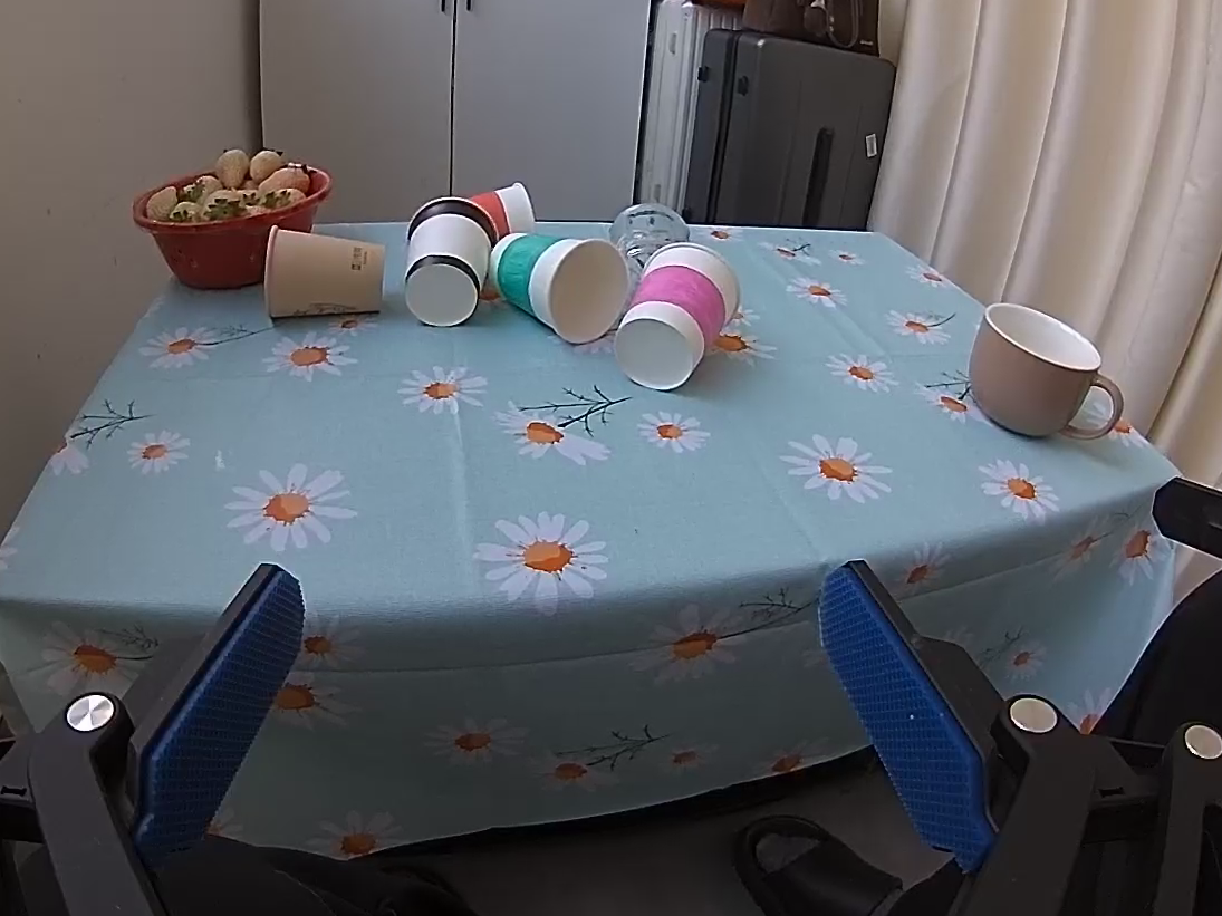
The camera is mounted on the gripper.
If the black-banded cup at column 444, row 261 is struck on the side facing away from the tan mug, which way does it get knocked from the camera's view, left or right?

right

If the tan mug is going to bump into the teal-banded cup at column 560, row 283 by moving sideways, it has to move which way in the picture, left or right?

left

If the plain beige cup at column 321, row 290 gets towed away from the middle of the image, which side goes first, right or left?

left

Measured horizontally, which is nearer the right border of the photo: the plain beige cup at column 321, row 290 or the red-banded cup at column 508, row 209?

the red-banded cup

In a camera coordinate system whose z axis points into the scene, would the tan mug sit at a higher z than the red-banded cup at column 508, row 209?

no

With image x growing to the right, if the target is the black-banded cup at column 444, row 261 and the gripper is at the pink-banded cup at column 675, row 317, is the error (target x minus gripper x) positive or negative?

negative

